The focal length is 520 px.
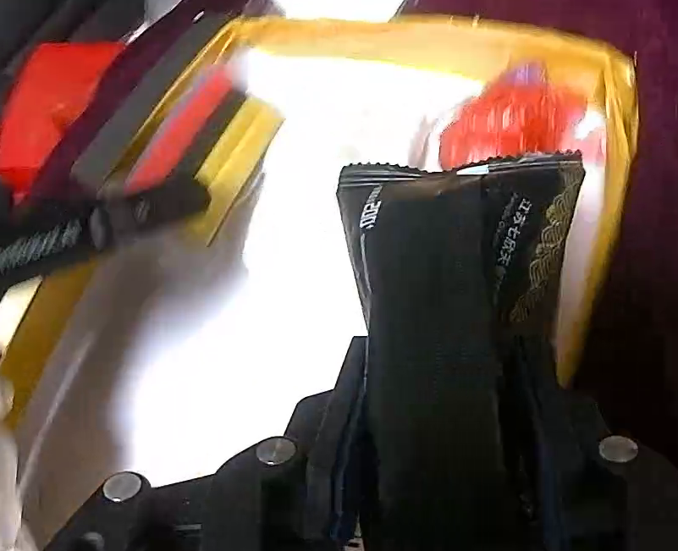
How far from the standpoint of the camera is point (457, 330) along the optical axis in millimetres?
101

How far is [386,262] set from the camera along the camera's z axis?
116mm

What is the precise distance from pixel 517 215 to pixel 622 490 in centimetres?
8.0

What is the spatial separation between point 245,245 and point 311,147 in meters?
0.06

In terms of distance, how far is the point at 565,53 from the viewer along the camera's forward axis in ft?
0.59

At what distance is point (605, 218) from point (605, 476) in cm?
10.0

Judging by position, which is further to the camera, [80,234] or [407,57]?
[407,57]

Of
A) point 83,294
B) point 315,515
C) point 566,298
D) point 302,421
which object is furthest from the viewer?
point 83,294

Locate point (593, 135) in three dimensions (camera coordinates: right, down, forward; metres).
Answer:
(0.098, -0.054, 0.179)

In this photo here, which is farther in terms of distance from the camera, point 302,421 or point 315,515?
point 302,421

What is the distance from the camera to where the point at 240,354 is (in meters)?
0.22

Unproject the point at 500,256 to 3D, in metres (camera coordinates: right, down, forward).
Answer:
(0.041, -0.005, 0.128)

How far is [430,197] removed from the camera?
0.12m

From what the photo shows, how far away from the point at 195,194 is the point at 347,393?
0.461ft

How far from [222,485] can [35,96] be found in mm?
913

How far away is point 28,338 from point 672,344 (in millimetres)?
291

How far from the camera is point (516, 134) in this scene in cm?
18.1

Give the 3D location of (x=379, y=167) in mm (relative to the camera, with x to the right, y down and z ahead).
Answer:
(12, -32, 152)

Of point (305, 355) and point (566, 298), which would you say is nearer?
point (566, 298)

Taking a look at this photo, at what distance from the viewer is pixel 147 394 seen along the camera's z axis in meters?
0.23

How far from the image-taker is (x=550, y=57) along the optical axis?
186 mm

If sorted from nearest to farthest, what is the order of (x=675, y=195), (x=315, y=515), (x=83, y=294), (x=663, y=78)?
(x=315, y=515) → (x=675, y=195) → (x=663, y=78) → (x=83, y=294)

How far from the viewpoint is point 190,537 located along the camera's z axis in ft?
0.24
